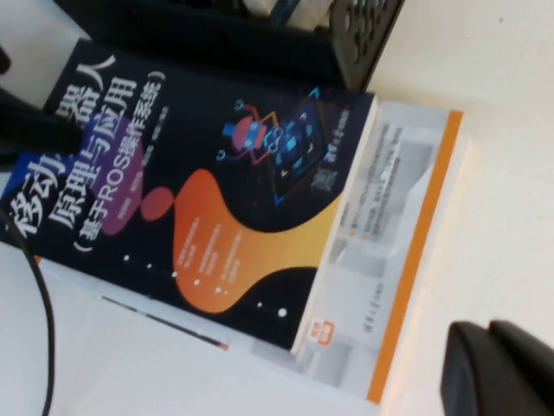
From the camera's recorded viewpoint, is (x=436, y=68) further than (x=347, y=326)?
Yes

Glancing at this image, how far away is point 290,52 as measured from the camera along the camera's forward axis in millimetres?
334

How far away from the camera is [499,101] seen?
1.169 ft

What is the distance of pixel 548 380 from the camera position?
8.9 centimetres

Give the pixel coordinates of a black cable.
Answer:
(42, 289)

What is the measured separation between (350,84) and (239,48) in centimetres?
7.9

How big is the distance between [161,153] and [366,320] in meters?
0.182

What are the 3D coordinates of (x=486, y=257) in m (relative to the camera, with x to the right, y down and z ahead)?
(0.131, 0.023, 0.328)

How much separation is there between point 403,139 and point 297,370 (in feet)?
0.522

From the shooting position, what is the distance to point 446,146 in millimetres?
329

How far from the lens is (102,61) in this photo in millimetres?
411

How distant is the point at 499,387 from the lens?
0.284 ft

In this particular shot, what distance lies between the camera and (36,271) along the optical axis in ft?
1.302

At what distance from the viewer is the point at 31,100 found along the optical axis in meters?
0.486

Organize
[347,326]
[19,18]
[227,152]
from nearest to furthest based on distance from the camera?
[347,326], [227,152], [19,18]

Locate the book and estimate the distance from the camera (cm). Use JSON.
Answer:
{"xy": [200, 199], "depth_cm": 35.4}

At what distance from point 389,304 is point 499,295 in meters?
0.069

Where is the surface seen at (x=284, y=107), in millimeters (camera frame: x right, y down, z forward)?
(7, -76, 354)
